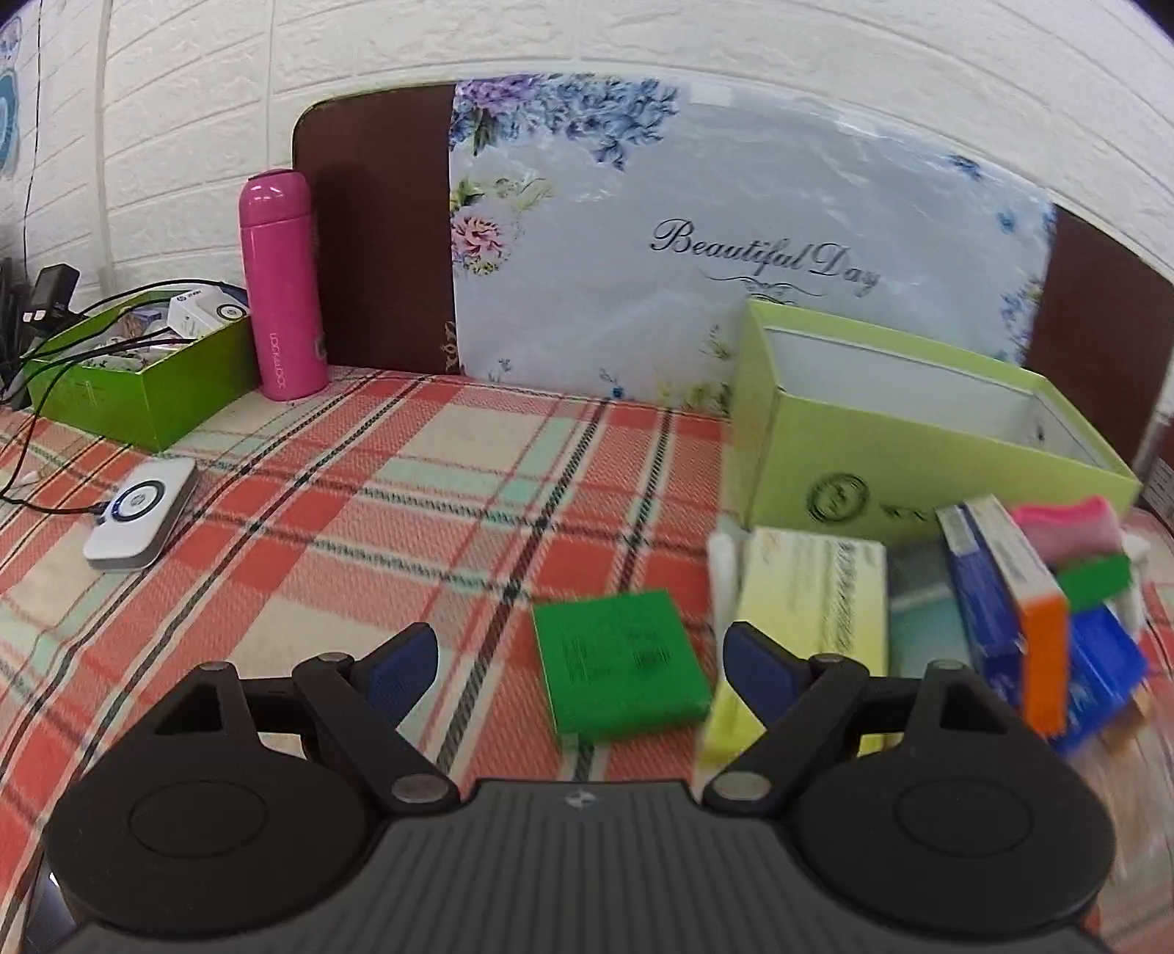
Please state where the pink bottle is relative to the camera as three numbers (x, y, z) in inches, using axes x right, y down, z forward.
(-9.3, -6.6, 14.4)
